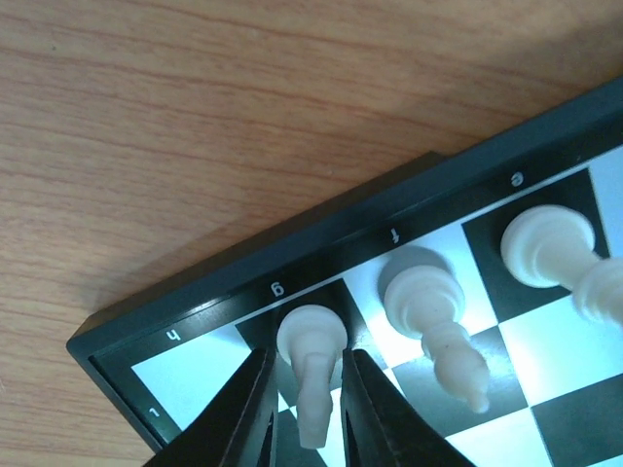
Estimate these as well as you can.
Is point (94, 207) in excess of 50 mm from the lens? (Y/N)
Y.
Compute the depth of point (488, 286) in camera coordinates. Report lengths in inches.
3.8 in from the camera.
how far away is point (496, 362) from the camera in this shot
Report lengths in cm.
Its depth is about 10.5 cm.
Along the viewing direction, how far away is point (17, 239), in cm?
Point (17, 239) sits about 11.0 cm away.
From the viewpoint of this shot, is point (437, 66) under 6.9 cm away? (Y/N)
N.
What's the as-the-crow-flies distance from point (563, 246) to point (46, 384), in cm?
Roughly 15.7 cm in a straight line.
